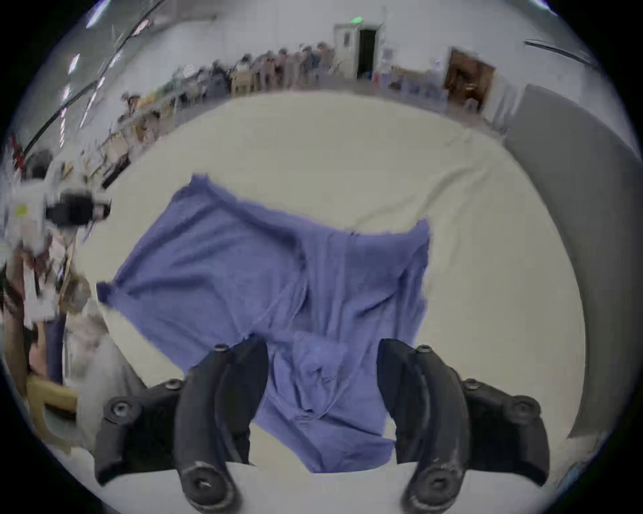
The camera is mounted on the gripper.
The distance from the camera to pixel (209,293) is 23.3 cm.
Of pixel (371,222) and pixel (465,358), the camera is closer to pixel (465,358).
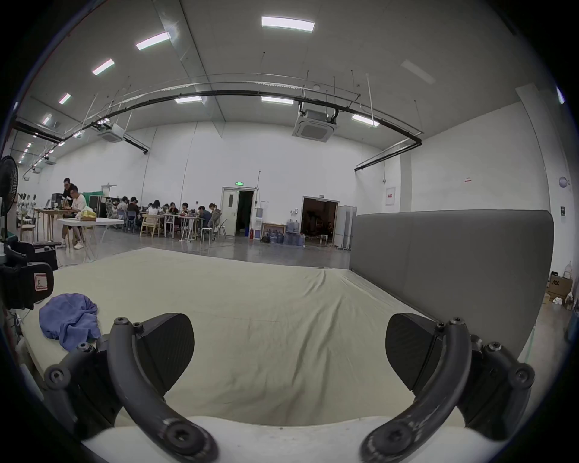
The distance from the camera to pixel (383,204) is 786.0 cm.
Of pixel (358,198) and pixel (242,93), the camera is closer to pixel (242,93).
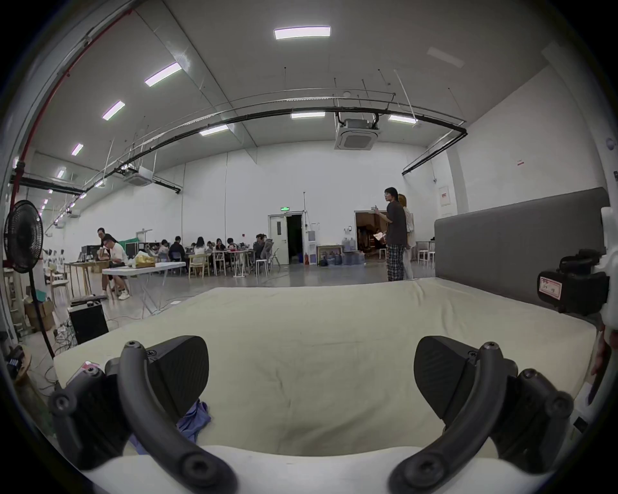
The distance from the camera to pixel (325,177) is 720.6 cm.
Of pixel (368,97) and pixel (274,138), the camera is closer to pixel (368,97).
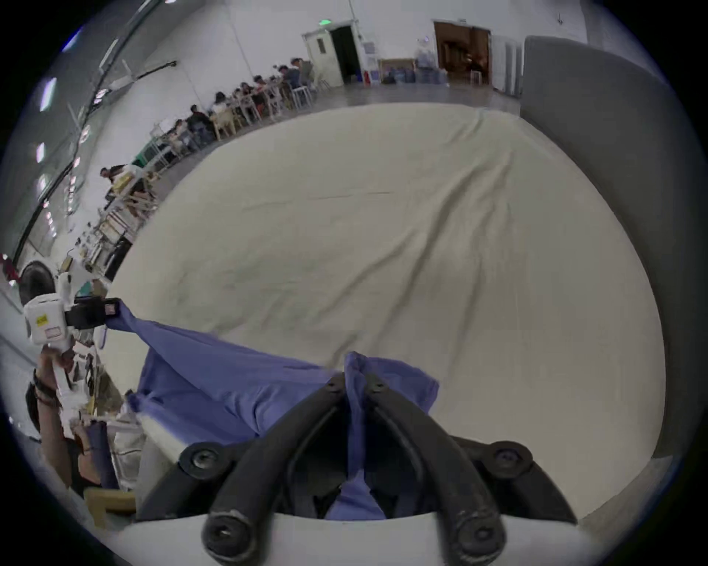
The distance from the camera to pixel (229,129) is 374.1 cm.
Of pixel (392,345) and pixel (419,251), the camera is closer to pixel (392,345).
